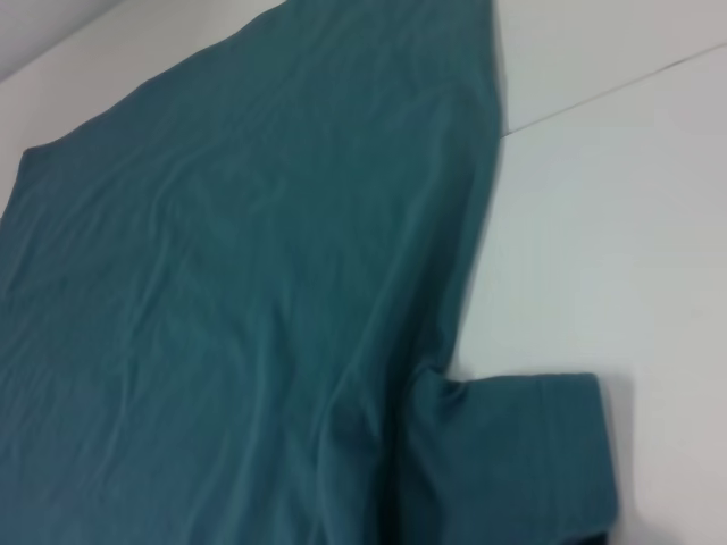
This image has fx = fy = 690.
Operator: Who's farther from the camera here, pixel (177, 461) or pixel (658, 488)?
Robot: Pixel (177, 461)
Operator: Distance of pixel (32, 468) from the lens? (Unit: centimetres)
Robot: 41.5 cm
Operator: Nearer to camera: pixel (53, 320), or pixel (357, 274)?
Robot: Pixel (357, 274)
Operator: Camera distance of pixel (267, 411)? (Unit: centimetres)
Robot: 33.6 cm
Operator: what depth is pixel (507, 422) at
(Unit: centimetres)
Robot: 26.1 cm
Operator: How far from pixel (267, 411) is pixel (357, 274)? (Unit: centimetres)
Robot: 8.3 cm
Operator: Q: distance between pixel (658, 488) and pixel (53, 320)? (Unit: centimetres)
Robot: 43.6 cm
